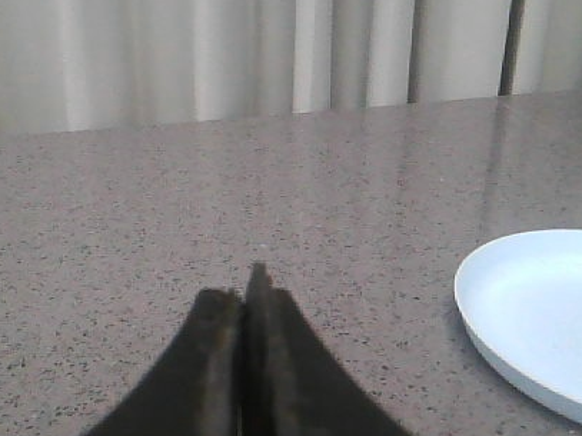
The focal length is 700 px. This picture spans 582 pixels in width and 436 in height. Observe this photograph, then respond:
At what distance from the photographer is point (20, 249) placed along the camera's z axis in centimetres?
48.9

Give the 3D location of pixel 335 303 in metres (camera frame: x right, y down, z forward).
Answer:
(0.027, 0.052, 0.435)

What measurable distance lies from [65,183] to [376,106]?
370 millimetres

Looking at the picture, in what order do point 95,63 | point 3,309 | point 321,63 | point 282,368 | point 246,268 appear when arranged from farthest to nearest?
point 321,63 → point 95,63 → point 246,268 → point 3,309 → point 282,368

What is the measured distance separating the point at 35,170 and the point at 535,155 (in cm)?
45.5

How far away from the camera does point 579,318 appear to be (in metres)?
0.425

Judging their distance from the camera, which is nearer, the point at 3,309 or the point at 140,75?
the point at 3,309

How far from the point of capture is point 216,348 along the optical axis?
9.7cm

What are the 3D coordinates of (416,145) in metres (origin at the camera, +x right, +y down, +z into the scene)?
(0.121, -0.071, 0.682)

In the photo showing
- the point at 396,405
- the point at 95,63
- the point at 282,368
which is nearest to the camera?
the point at 282,368

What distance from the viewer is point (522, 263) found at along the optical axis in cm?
46.6

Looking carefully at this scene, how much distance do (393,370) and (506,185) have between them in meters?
0.273

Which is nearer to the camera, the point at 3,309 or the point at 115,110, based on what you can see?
the point at 3,309

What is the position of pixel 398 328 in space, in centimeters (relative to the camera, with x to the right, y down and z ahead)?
(6.2, 6.3, 41.5)

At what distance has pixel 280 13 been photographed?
28.76 inches

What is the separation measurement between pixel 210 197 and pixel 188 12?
0.786 feet

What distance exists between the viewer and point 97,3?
670mm

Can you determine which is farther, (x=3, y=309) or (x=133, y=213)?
(x=133, y=213)

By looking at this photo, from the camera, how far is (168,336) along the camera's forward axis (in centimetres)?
40.3

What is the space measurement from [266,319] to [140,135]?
2.029 ft

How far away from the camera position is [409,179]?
1.994ft

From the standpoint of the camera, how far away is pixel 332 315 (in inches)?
16.72

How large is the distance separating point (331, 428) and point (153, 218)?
470 mm
